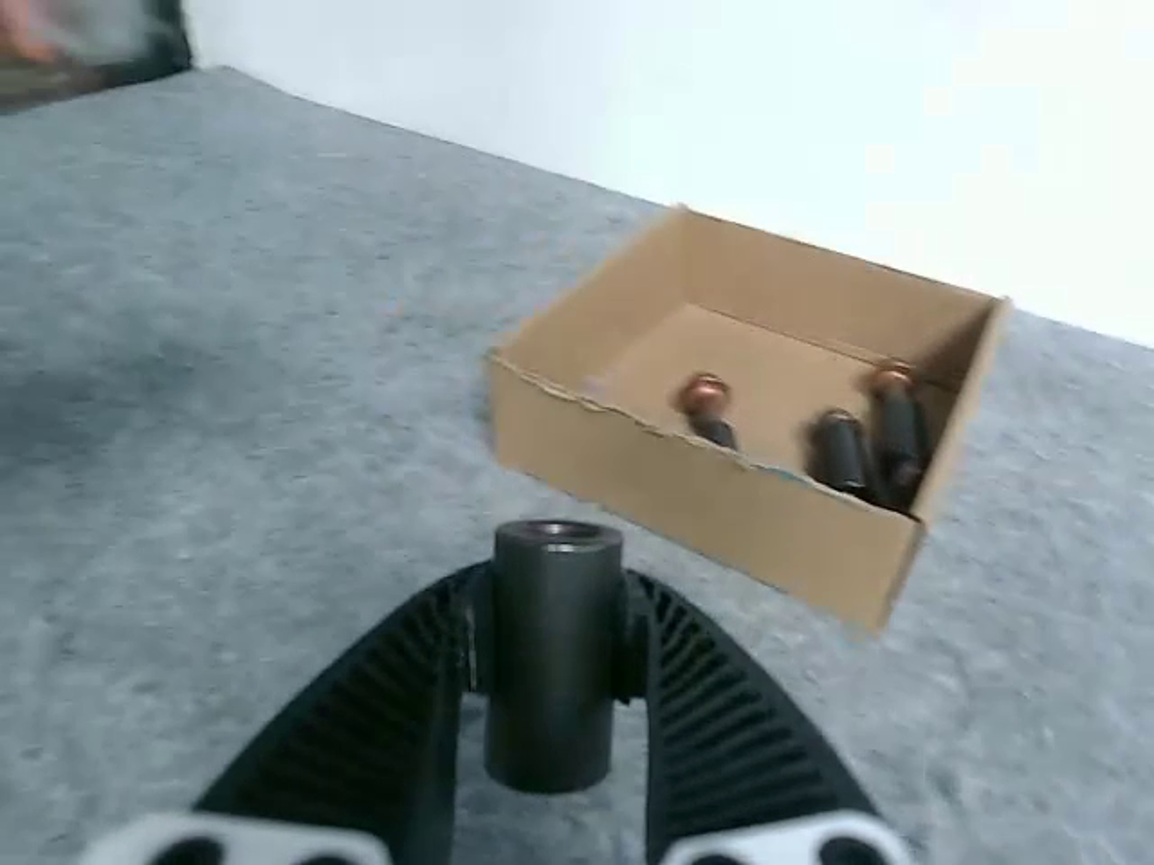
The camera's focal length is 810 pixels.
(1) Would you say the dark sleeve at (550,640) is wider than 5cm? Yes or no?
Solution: no
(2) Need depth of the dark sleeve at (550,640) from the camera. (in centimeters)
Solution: 11.5
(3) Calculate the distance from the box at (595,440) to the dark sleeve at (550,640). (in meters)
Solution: 0.162
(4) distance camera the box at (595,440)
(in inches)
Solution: 10.8
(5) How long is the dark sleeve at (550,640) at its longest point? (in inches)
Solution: 1.5
